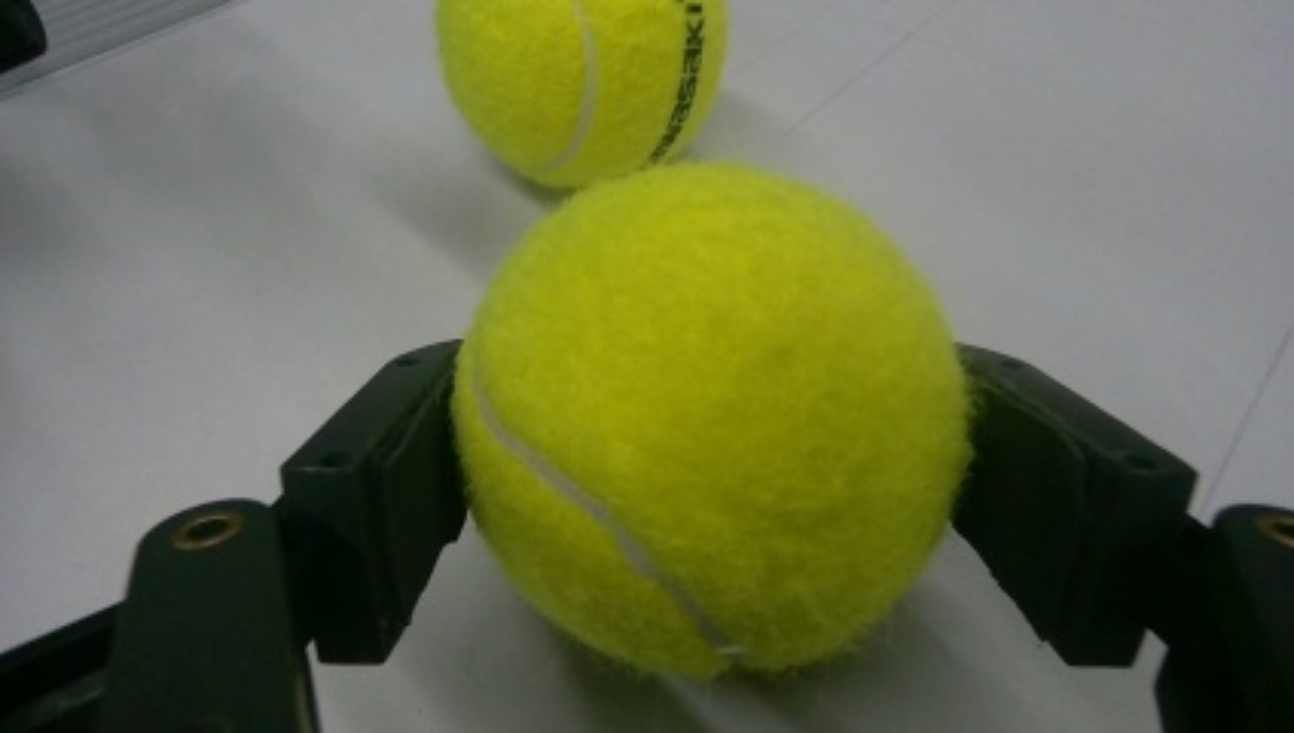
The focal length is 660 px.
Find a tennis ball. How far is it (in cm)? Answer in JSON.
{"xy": [581, 77], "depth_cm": 13.0}
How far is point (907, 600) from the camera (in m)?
0.108
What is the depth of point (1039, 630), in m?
0.076
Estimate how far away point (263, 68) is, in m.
0.214
